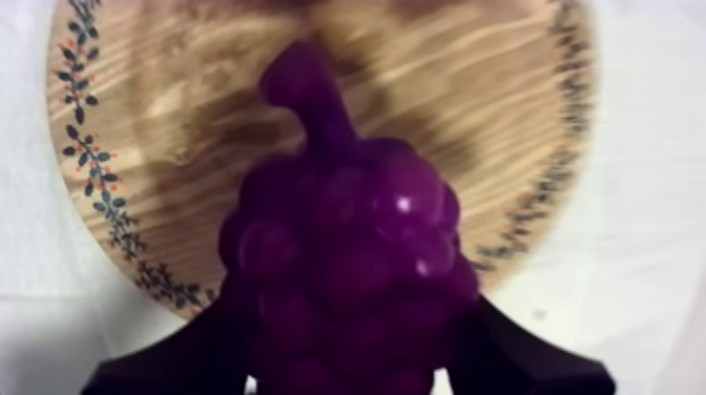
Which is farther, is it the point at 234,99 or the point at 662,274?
the point at 662,274

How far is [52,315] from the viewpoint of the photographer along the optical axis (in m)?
0.19

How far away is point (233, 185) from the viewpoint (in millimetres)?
194

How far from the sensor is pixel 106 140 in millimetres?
169

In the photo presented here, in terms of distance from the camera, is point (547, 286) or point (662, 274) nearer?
point (547, 286)

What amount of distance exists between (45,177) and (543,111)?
27.7 cm

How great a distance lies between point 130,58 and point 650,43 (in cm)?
31.6

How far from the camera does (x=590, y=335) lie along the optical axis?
29.4cm

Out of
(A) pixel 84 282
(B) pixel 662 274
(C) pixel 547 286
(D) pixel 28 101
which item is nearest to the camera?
(D) pixel 28 101

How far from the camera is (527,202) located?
224mm

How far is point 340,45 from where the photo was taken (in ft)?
0.60

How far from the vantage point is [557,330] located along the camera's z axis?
0.28 metres

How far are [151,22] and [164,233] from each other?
10.4cm

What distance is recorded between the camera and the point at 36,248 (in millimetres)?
179

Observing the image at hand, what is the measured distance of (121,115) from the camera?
16.8 centimetres

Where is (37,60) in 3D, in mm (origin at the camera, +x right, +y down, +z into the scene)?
(-166, -71, 150)

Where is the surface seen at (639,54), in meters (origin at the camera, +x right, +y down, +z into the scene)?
(0.186, -0.098, 0.218)

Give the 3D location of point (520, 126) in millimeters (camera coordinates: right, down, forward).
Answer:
(86, -40, 212)

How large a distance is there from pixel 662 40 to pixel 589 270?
0.587 ft

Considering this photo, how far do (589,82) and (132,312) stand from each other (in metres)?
0.30

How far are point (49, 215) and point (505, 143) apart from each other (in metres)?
0.26

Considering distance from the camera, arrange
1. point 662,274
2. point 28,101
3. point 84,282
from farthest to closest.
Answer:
point 662,274, point 84,282, point 28,101
